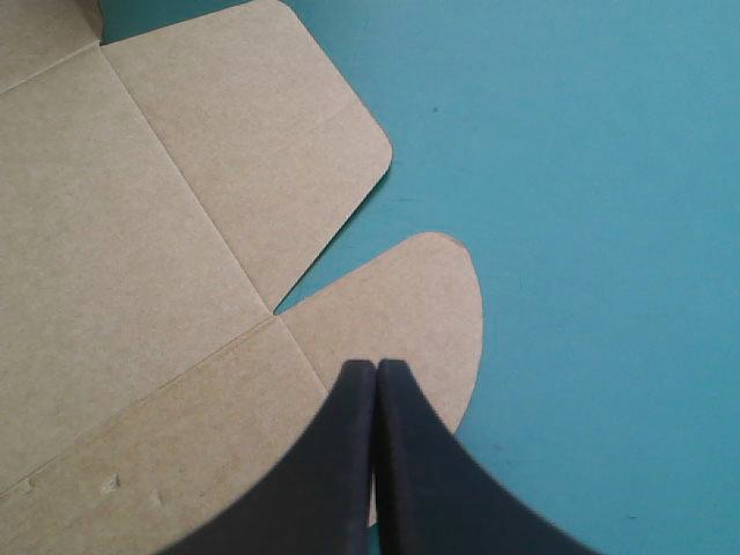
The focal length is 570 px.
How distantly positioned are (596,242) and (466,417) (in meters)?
0.107

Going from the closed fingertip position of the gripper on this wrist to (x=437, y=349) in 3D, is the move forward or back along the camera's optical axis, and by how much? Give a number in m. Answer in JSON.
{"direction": "forward", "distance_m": 0.144}

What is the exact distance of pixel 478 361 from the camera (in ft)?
0.869

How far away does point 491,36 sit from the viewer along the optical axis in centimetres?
32.0

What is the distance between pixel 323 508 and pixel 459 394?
0.658 feet

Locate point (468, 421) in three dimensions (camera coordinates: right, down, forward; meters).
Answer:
(0.045, 0.077, 0.257)

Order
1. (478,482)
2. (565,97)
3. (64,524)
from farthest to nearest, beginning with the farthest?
(565,97), (64,524), (478,482)

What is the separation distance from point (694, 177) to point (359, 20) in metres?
0.197

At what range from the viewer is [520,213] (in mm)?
287

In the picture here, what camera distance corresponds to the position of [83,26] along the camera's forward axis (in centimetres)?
31.9

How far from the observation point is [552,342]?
267 mm

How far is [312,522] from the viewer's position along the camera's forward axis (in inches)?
2.56

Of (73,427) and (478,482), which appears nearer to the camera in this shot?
(478,482)

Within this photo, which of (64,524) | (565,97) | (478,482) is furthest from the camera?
(565,97)

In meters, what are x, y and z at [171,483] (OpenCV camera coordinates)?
(-0.083, 0.098, 0.242)

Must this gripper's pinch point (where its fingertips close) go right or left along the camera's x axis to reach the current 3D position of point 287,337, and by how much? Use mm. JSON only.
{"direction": "left", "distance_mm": 39}

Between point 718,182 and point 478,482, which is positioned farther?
point 718,182

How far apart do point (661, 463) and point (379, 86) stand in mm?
227

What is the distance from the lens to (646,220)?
28.5cm

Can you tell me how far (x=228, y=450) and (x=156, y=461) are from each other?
3.0 centimetres

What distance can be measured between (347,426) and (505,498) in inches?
1.08

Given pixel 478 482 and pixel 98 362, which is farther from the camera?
pixel 98 362

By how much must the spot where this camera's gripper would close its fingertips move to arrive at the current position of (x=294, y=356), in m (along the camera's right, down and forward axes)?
(-0.035, 0.017, 0.140)

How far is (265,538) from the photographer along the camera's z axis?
6.1 cm

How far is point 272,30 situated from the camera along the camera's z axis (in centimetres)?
32.3

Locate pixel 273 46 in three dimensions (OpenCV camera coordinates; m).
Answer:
(-0.053, -0.114, 0.320)

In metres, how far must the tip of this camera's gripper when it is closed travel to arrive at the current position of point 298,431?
0.140
